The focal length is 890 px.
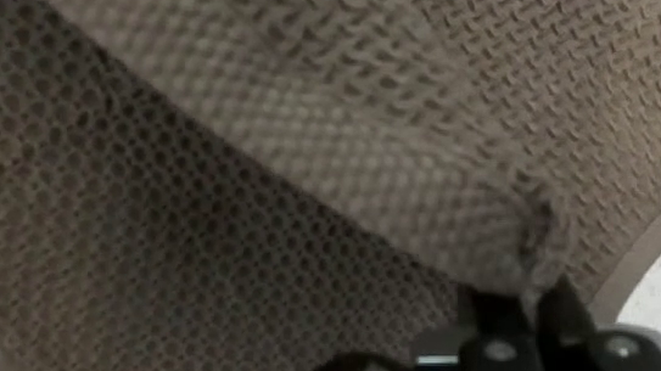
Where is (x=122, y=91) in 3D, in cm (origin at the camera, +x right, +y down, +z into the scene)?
(-5.1, -2.3, 21.9)

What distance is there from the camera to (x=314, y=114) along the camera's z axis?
6.01 inches

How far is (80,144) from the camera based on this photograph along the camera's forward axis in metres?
0.221

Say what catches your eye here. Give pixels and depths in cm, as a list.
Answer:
- towel [147, 31]: 14.8 cm

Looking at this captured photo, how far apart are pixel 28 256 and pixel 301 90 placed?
0.344ft

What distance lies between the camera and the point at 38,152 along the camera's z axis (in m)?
0.216

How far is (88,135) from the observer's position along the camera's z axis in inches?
8.64

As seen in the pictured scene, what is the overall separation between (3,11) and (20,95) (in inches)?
0.76

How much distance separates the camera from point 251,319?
0.248 metres

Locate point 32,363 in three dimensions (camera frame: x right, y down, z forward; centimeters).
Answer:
(-7.8, 4.7, 23.3)

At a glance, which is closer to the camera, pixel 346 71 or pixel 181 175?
pixel 346 71

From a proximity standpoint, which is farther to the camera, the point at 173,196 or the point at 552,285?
the point at 173,196

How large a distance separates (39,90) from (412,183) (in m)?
0.107

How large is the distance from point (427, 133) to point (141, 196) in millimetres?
100

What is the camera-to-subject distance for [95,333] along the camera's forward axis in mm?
236

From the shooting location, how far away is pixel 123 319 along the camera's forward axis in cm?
23.8

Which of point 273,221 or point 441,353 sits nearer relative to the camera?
point 441,353

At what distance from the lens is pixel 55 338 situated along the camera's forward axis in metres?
0.233
